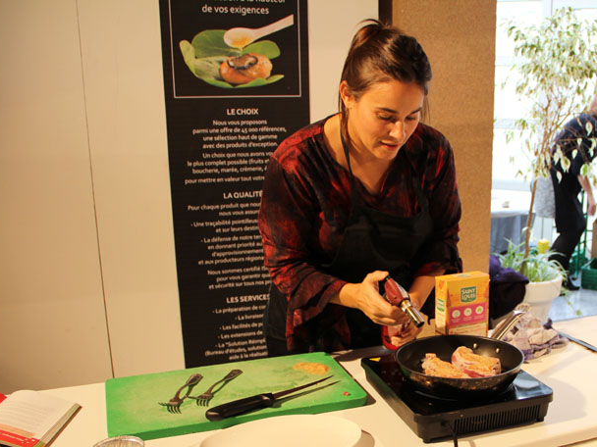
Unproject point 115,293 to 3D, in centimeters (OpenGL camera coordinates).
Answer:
(-84, -32, -239)

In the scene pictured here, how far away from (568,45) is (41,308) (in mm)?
3598

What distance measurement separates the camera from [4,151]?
7.24ft

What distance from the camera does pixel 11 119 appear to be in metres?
2.20

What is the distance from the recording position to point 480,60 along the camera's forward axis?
268 centimetres

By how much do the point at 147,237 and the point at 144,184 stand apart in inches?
9.6

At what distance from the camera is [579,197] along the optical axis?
5.02 metres

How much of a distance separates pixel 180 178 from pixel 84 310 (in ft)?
2.42

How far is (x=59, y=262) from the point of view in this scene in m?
2.32

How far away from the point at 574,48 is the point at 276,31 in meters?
2.33

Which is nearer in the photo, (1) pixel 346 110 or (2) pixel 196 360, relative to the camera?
(1) pixel 346 110

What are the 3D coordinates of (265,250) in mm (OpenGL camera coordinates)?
(-98, -81, -1560)

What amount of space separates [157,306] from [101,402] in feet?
3.87

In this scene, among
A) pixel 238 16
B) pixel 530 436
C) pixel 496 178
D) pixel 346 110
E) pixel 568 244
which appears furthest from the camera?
pixel 496 178

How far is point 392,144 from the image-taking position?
1396 mm

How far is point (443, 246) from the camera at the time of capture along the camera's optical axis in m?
1.60

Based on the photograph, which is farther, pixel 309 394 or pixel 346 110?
pixel 346 110

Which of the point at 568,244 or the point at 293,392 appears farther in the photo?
the point at 568,244

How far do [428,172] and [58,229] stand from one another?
5.38ft

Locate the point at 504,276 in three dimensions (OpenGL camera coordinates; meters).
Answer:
(1.28, -0.33, -3.26)

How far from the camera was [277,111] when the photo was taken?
8.12 ft

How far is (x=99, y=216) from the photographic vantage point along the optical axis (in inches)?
92.0

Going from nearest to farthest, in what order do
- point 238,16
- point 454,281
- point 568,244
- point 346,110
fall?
1. point 454,281
2. point 346,110
3. point 238,16
4. point 568,244
